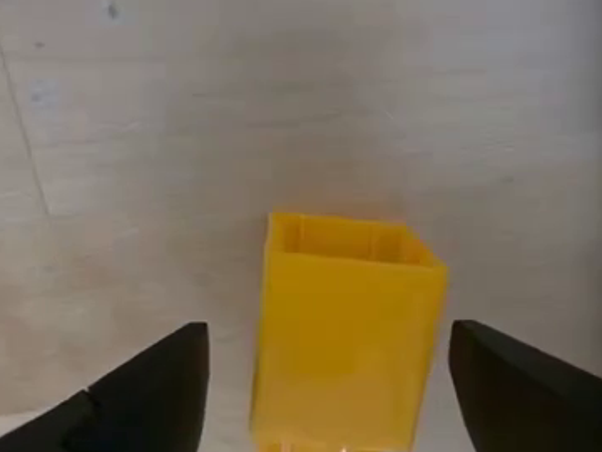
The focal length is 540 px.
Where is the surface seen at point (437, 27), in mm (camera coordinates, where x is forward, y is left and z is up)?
(109, -27, 39)

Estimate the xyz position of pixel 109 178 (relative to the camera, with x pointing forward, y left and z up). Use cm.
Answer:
(11.2, 4.1, 1.0)

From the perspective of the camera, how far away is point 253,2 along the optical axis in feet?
0.35

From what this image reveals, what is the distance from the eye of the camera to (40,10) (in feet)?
0.34

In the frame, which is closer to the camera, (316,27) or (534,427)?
(534,427)

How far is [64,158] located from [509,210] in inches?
3.76

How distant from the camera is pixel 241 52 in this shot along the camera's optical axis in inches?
4.26

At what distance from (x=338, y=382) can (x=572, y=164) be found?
7.0 cm

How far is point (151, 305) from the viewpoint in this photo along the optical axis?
0.12 m

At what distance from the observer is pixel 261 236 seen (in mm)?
118

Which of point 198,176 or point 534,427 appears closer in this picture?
point 534,427

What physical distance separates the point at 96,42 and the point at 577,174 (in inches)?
4.06

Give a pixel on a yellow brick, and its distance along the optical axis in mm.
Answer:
(348,355), 90 mm

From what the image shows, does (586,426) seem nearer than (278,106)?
Yes

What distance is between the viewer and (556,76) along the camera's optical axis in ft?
0.37

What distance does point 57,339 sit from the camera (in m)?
0.12

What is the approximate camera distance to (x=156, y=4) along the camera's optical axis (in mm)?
105

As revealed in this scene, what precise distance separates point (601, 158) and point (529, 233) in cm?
2.1
